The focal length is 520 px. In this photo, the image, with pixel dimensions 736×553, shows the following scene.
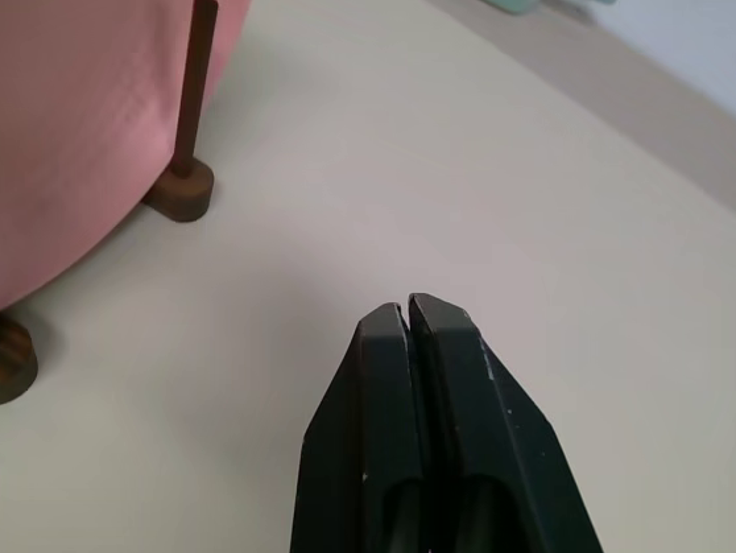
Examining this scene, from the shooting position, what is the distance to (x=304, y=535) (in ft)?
0.184

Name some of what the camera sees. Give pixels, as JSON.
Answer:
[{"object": "pink plate", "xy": [63, 115]}]

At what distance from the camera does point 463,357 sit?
71 mm

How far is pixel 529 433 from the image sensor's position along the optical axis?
0.065 m

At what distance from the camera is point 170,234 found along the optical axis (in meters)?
0.209

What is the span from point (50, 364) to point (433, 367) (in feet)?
0.488

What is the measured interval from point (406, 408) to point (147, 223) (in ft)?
0.571

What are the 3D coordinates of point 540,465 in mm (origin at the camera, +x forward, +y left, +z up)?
(61, -20, -22)

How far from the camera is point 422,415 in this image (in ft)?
0.231

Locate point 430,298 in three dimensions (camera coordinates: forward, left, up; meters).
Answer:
(0.089, -0.011, -0.004)

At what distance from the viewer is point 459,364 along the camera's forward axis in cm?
7.0

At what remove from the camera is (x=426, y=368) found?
0.244ft

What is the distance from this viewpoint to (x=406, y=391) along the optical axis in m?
0.067
